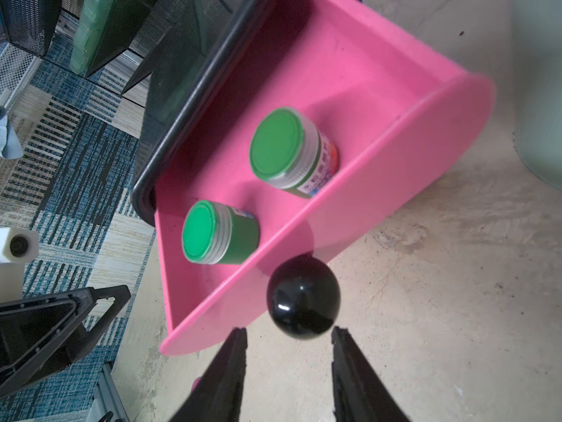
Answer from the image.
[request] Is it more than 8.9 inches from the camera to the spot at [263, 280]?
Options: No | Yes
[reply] No
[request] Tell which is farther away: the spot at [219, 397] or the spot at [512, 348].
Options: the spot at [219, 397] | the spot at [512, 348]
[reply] the spot at [512, 348]
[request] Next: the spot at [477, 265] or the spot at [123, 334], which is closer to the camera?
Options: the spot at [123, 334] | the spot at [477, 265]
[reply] the spot at [477, 265]
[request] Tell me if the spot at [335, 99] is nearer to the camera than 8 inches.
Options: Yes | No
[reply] Yes
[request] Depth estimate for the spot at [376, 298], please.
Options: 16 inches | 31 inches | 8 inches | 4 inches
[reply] 8 inches
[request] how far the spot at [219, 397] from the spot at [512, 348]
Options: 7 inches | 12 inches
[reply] 7 inches
